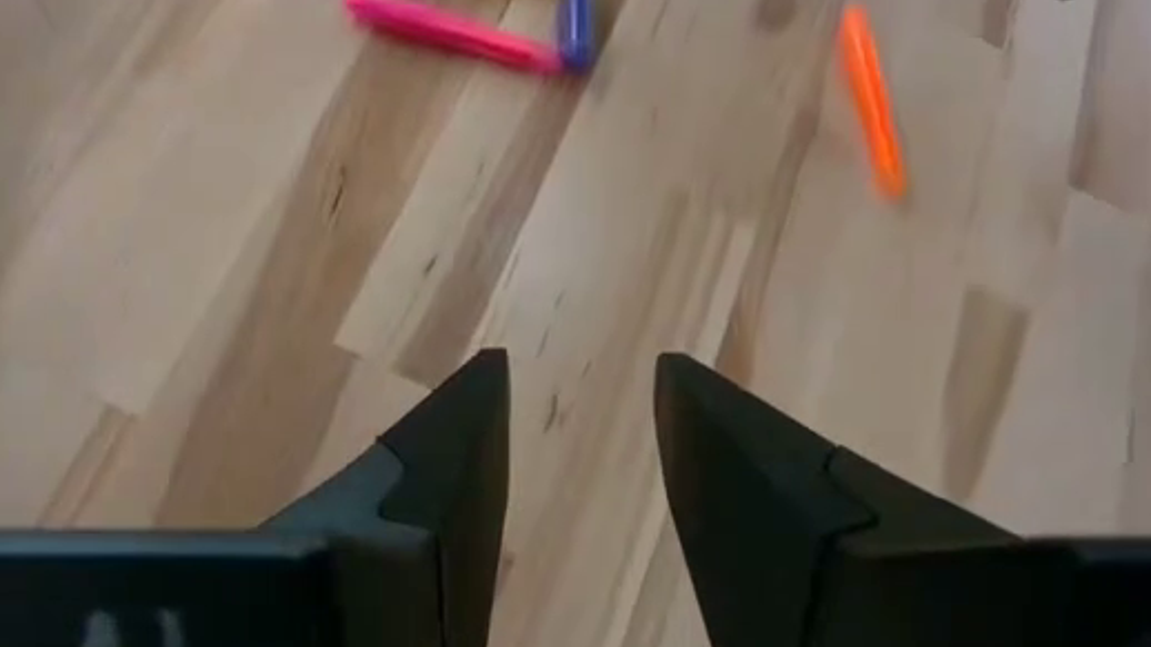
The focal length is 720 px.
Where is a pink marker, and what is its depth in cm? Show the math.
Position in the image: (383, 12)
Opposite edges: (346, 2), (560, 61)
Size in the image = √((560 - 346)² + (61 - 2)²) = 222 px
Real size ≈ 8.8 cm
Distance from the camera = focal length × real size / size in the image = 720 × 8.8 / 222 = 28.5 cm
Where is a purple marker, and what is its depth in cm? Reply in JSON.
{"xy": [576, 5], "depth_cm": 30.3}
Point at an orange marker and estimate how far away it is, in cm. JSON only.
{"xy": [858, 43], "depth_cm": 32.3}
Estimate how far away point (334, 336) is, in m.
0.253
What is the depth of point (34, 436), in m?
0.228
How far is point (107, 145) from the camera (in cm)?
25.8
